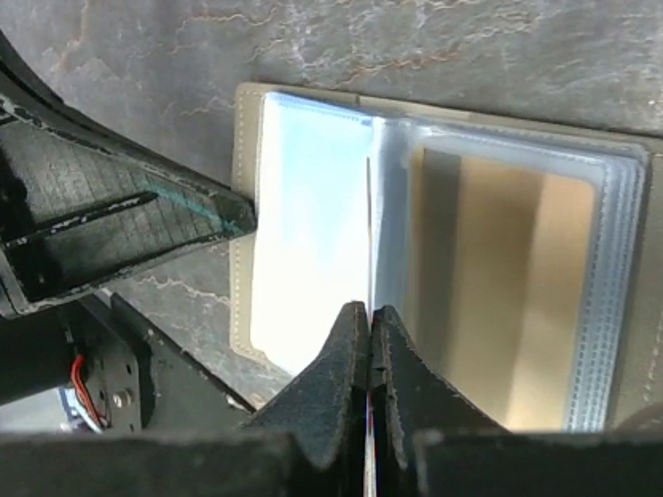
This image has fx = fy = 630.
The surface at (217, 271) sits 27.6 centimeters from the camera.
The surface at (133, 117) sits 30.6 centimeters from the camera.
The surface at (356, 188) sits 18.5 centimeters from the camera.
